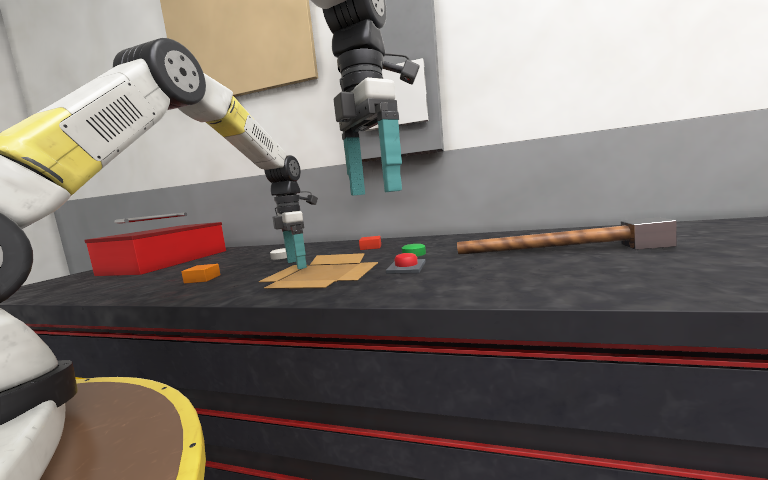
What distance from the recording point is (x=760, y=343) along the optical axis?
0.389 m

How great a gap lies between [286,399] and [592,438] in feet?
1.819

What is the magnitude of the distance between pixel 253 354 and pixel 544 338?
0.545 metres

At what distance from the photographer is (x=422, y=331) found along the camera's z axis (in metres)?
0.507

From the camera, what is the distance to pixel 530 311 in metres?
0.456

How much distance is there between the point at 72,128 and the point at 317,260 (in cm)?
58.9

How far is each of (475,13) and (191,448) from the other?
136.0cm

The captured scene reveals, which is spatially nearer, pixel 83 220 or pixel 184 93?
pixel 184 93

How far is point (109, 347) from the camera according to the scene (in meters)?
0.760

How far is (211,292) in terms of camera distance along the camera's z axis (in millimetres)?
726

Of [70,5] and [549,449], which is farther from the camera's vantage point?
[70,5]

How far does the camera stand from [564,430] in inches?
19.82

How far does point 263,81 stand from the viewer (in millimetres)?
1309

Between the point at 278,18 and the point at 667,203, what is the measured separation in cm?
157.5

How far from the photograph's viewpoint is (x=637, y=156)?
3.388 feet

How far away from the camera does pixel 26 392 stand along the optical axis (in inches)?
12.01

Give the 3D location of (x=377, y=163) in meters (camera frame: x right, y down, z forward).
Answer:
(-0.026, -0.312, 1.271)

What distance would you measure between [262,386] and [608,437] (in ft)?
2.054

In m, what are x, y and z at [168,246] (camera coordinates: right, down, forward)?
(-0.780, 0.024, 1.129)

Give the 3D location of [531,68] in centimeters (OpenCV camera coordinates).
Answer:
(50.6, -58.8, 107.0)

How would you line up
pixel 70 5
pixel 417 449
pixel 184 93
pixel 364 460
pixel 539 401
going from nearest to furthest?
pixel 539 401 → pixel 184 93 → pixel 417 449 → pixel 364 460 → pixel 70 5

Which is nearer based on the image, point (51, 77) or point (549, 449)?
point (549, 449)

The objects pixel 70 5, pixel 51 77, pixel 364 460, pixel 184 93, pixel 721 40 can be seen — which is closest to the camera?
pixel 184 93
